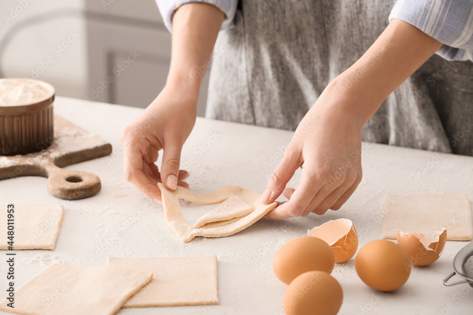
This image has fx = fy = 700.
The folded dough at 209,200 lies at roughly 77 centimeters from the camera.
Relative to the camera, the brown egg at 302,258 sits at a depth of 60 centimeters.
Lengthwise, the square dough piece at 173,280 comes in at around 10 centimeters.
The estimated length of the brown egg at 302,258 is 5 centimeters.
